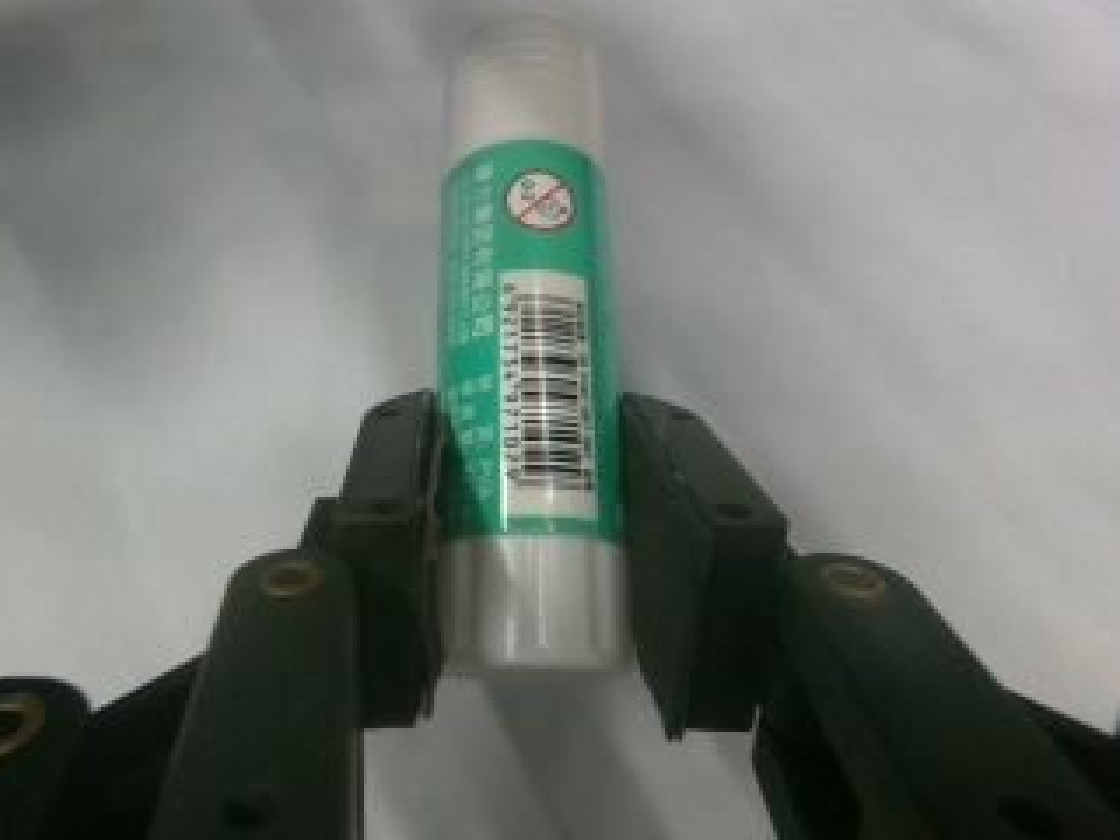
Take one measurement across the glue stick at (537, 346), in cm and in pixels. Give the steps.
True size ≈ 1.9 cm
Edges: (438, 351), (609, 344)
Size in the image = √((609 − 438)² + (351 − 344)²) = 171 px
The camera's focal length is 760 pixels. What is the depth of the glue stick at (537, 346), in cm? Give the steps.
Distance from the camera = focal length × true size / size in the image = 760 × 1.9 / 171 = 8.4 cm
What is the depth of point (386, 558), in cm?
6.9
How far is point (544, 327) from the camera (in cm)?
8.4
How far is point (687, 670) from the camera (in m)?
0.071
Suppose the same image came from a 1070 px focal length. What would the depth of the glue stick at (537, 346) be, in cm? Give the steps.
Distance from the camera = focal length × true size / size in the image = 1070 × 1.9 / 171 = 11.9 cm
